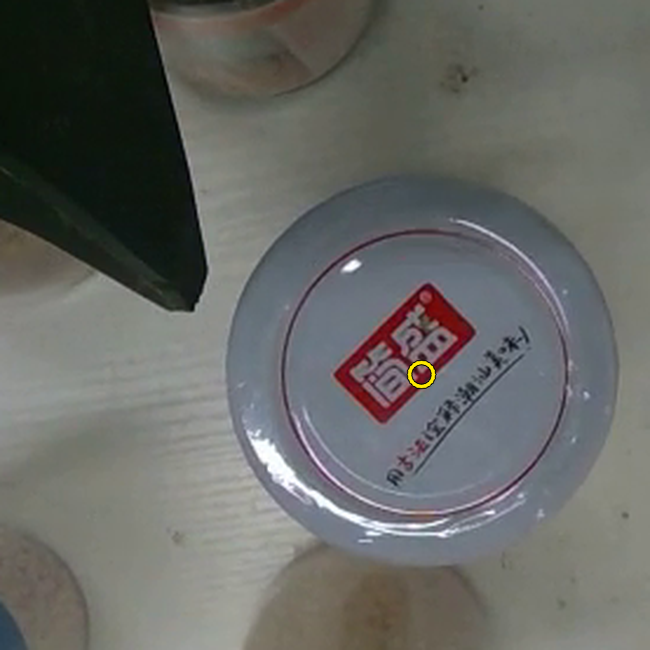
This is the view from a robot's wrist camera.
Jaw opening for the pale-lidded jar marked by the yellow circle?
61 mm

